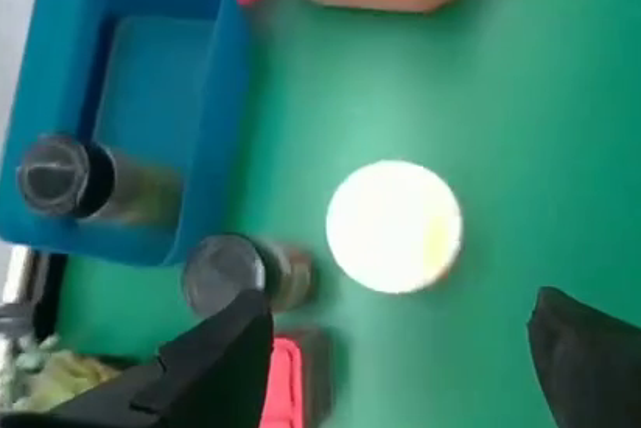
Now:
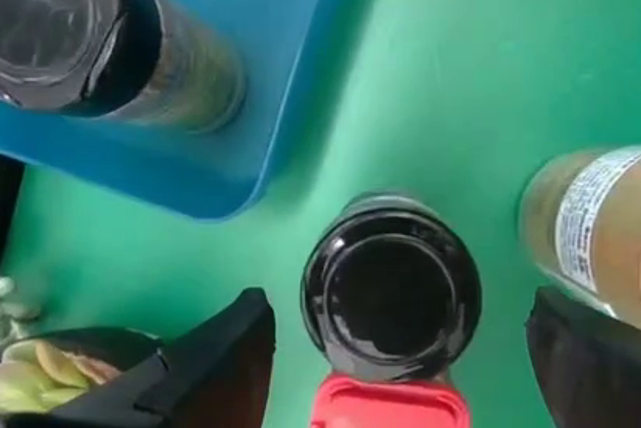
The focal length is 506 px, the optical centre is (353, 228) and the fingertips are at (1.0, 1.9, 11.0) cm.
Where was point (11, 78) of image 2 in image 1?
[45, 204]
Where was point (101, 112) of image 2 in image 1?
[89, 213]
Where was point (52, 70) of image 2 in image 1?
[63, 196]
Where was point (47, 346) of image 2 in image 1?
[77, 355]
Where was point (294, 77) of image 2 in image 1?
[191, 184]
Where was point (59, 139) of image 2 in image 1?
[79, 238]
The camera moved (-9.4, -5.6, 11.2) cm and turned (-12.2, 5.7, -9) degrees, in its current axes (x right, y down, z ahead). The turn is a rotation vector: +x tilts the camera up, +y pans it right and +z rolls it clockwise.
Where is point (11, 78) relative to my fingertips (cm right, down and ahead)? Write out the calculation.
In image 1: (45, 204)
Lens distortion: small
Without the rotation = (45, 204) rotated by (12.2, -5.7, 9) degrees = (-28, 29)
Shift in y = 29 - 78 = -49 px
Pixels from centre = 29 - 228 = -199 px
Depth = (focal length * move down - pixels from centre * move ahead) / shift = (506 * (-5.6) - (-199) * 11.2) / (-49) = (-2833.6 - (-2228.8)) / (-49) = -604.8 / (-49) = 12.3 cm
Right of the camera ~ -8.5 cm
Down from the camera ~ -3.7 cm
From the fingertips = (right, down, depth) - fingertips = (-8.5, -3.7, 12.3) - (1.0, 1.9, 11.0) = (-9.5, -5.6, 1.3) cm
If I closed now, would that point be between the fingertips? no
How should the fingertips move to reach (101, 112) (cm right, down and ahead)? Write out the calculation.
In image 1: (89, 213)
Lens distortion: small
Without the rotation = (89, 213) rotated by (12.2, -5.7, 9) degrees = (24, 48)
Shift in x = 24 - 101 = -77 px
Pixels from centre = 24 - 353 = -329 px
Depth = (focal length * move right - pixels from centre * move ahead) / shift = (506 * (-9.4) - (-329) * 11.2) / (-77) = (-4756.4 - (-3684.8)) / (-77) = -1071.6 / (-77) = 13.9 cm
Right of the camera = (x - centre x) * depth / focal length = (101 - 353) * 13.9 / 506 = -6.9 cm
Down from the camera = (y - centre y) * depth / focal length = (112 - 228) * 13.9 / 506 = -3.2 cm
From the fingertips = (right, down, depth) - fingertips = (-6.9, -3.2, 13.9) - (1.0, 1.9, 11.0) = (-7.9, -5.1, 2.9) cm
If I closed now, would that point be between the fingertips? no
